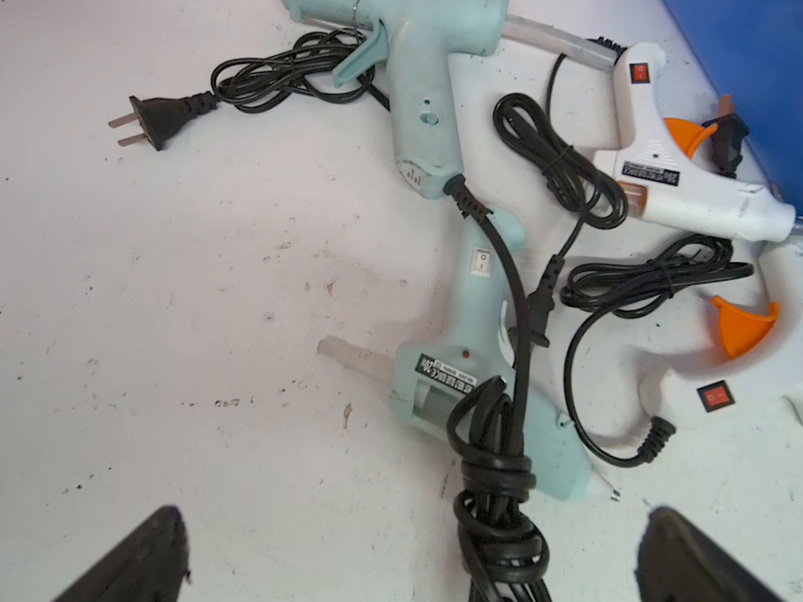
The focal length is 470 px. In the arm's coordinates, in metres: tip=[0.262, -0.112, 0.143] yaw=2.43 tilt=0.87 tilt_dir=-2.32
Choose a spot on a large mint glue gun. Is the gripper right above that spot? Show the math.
Large mint glue gun: at (434, 372)
Where the gripper would land: (398, 503)
Error right in the picture ≈ 0.016 m
Error up in the picture ≈ 0.052 m
Picture right, in the arm's axes = (cos(yaw), sin(yaw)) = (cos(2.43), sin(2.43)) = (-0.757, 0.653)
Picture up, in the arm's axes = (-sin(yaw), cos(yaw)) = (-0.653, -0.757)
Move = error right * picture right + error up * picture up = 0.016 * (-0.757, 0.653) + 0.052 * (-0.653, -0.757) = (-0.046, -0.029) m
New position = tip + move = (0.262, -0.112) + (-0.046, -0.029) = (0.216, -0.141) m
Length of the move = sqrt((-0.046)^2 + (-0.029)^2) = 0.054 m
Lined up (within 0.02 m)? 0.054 >= 0.02, so no
